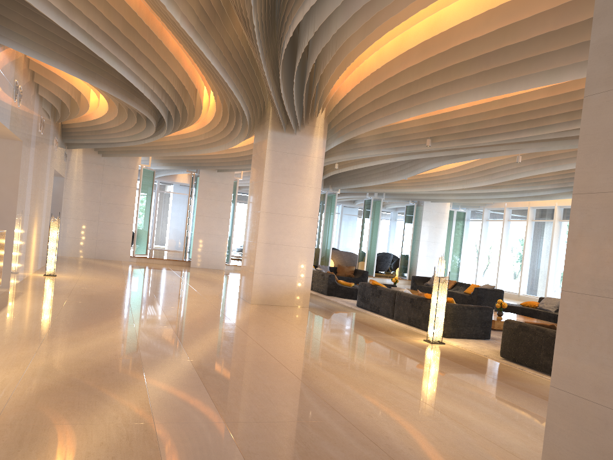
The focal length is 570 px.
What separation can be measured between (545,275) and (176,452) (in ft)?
62.7

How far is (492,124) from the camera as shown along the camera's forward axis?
9.83m

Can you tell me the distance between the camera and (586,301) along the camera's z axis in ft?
11.3

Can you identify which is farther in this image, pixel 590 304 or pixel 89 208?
pixel 89 208

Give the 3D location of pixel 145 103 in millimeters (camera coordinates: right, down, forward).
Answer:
(-3076, -2417, 11171)

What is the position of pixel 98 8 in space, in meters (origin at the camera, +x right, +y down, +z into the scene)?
(-2.35, -2.50, 6.66)

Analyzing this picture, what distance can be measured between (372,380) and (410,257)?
61.0ft

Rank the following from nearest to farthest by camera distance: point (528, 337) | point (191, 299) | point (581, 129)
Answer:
point (581, 129) < point (528, 337) < point (191, 299)

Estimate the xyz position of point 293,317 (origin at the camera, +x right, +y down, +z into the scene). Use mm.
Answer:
(-232, 1569, 10245)

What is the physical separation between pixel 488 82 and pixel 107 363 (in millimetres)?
5532

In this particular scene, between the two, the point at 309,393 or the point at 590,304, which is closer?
the point at 590,304

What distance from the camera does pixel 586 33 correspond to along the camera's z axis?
226 inches

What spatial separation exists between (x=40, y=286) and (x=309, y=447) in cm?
879

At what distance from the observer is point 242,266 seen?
1258 centimetres

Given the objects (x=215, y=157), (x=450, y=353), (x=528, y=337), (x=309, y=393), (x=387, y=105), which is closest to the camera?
(x=309, y=393)

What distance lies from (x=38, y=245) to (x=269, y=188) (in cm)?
610

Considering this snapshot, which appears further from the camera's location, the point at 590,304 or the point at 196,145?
the point at 196,145

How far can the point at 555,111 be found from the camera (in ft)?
28.2

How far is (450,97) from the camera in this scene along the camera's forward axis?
27.0 ft

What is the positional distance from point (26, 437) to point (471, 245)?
22.9m

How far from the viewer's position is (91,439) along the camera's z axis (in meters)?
3.61

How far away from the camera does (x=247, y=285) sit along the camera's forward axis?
39.4ft

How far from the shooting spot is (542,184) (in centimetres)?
1563
